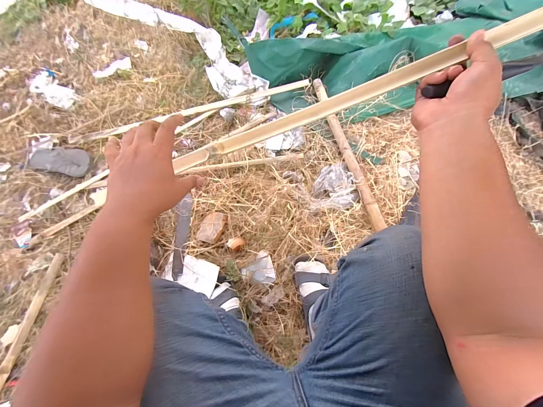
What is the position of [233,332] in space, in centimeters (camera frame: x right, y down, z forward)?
(-5.8, 19.8, 37.8)

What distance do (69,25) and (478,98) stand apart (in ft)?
5.469

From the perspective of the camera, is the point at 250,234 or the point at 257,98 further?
the point at 257,98

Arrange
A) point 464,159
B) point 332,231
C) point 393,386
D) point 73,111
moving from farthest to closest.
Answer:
point 73,111 → point 332,231 → point 393,386 → point 464,159

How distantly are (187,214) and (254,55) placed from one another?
0.684m

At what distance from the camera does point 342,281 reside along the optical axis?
37.4cm

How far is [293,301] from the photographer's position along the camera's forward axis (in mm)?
689

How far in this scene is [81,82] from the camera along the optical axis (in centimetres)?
105.2

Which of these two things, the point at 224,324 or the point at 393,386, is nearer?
the point at 393,386

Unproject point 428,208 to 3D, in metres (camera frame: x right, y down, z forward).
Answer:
(0.179, 0.005, 0.279)

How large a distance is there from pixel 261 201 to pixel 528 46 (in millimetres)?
1292

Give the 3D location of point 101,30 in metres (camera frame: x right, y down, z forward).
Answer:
(-0.773, -0.790, 1.118)

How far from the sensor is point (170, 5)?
1.076m

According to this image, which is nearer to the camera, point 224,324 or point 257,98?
point 224,324

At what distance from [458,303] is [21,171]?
4.361 ft

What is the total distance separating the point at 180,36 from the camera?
3.552 ft

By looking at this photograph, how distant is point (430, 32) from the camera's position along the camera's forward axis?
120.2 centimetres

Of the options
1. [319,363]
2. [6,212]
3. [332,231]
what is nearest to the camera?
[319,363]

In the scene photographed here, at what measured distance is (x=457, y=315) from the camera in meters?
0.251

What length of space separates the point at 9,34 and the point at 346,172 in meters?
1.836

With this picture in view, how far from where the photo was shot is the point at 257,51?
3.192 ft

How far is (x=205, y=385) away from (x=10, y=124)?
1.312 metres

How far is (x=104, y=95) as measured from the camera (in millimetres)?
1014
